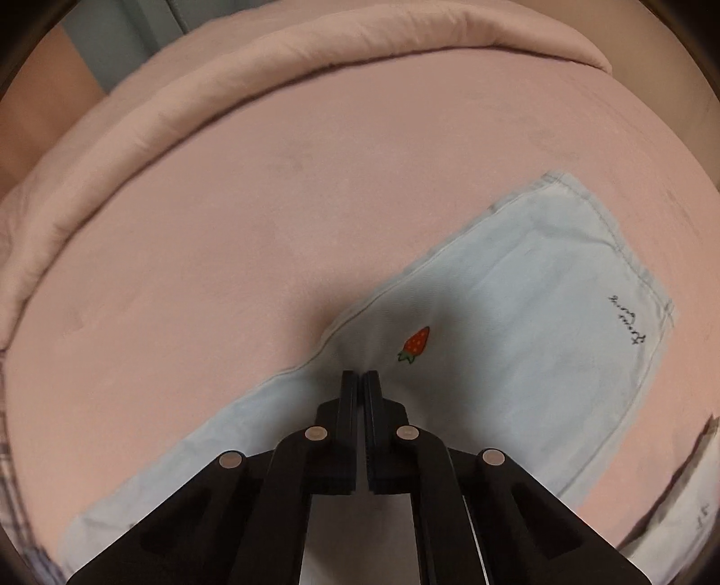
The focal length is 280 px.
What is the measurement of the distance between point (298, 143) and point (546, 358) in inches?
9.20

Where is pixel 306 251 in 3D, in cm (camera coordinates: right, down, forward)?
(-3.1, -3.3, 15.9)

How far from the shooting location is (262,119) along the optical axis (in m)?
0.230

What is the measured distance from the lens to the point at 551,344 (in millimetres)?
116

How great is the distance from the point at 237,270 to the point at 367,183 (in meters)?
0.101

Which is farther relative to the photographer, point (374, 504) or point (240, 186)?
point (240, 186)

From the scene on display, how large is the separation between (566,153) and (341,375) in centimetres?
24.5

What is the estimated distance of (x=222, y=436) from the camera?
127mm

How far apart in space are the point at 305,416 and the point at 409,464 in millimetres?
71

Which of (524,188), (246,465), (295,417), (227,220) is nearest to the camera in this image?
(246,465)

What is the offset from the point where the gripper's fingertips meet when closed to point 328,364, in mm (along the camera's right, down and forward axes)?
(-16, -9, 4)

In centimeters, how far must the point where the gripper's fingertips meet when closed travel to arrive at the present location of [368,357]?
1.3

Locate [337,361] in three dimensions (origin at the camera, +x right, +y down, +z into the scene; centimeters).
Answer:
(-1.0, 2.6, 13.3)

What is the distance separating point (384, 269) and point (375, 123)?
14.2 cm

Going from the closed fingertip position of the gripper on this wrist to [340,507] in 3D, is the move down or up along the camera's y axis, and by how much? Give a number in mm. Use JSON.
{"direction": "down", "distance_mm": 57}

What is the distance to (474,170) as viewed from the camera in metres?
0.162

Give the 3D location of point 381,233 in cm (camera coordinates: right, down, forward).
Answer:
(1.3, -4.2, 15.5)

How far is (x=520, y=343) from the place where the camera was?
4.70 inches

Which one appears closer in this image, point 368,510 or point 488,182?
point 368,510

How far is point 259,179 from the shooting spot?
192mm

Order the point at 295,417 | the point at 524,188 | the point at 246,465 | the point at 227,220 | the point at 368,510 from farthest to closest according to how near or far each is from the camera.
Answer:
the point at 227,220, the point at 524,188, the point at 295,417, the point at 368,510, the point at 246,465

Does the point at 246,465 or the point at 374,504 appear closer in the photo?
the point at 246,465

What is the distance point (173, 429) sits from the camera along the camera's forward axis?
0.439 feet

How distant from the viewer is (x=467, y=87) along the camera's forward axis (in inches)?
8.00

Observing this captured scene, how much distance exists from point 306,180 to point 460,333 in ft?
0.474

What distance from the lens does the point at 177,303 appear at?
0.542ft

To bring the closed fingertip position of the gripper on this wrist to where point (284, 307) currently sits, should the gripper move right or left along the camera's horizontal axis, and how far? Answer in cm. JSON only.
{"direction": "left", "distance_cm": 4.2}
